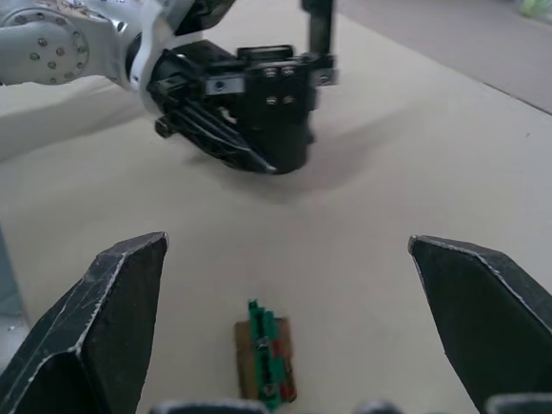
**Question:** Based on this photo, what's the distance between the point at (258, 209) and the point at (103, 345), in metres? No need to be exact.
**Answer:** About 0.17m

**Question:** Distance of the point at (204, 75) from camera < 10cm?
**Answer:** No

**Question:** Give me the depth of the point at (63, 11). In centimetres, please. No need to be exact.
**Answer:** About 24cm

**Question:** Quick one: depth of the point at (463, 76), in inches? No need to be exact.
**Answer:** About 14in

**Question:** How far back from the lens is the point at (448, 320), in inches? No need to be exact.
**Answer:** About 3in

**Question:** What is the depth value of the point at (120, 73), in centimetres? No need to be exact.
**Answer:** About 28cm

